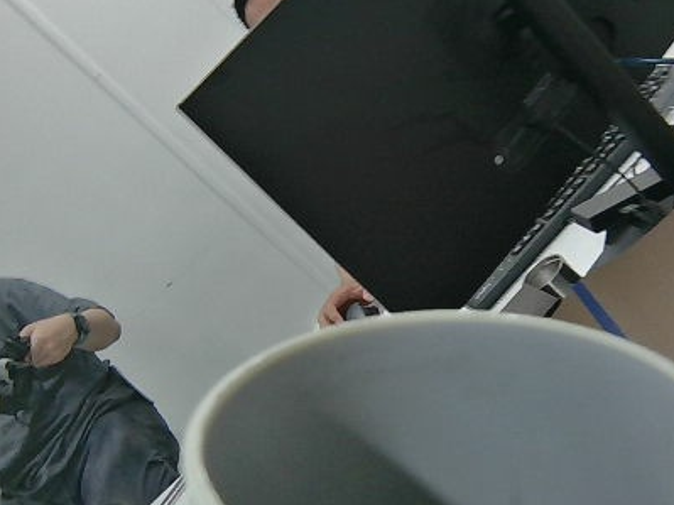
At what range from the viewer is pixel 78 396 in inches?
73.59

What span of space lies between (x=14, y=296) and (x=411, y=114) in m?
1.487

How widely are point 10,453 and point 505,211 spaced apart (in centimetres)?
149.2

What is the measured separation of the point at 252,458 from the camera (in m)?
0.138

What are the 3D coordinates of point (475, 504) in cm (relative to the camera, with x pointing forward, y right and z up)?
(16.1, 2.9, -5.3)

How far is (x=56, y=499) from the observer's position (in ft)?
6.038

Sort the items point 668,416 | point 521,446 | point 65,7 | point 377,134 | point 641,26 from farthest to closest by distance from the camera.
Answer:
point 65,7 > point 641,26 > point 377,134 > point 521,446 > point 668,416

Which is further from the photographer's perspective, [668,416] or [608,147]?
[608,147]

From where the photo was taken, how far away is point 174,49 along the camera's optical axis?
7.988ft

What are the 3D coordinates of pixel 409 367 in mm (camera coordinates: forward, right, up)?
(158, 15, -23)

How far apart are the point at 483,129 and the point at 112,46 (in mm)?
1930

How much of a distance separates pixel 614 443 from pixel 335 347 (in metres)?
0.055

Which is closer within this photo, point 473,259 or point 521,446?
point 521,446

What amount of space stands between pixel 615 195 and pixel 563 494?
71.4 cm

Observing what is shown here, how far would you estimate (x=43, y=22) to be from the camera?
236.4 centimetres

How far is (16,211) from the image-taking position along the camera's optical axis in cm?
251.8

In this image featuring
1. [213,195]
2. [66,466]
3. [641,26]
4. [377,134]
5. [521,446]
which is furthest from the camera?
[213,195]

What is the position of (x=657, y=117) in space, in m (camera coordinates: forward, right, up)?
(0.693, 0.291, 0.123)

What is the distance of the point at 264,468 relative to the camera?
0.141 meters

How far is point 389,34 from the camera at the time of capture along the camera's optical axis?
69.9 cm

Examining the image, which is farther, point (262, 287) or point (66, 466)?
point (262, 287)

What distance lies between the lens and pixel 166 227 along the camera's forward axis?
101.92 inches

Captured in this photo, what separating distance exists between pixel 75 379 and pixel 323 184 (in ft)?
4.549
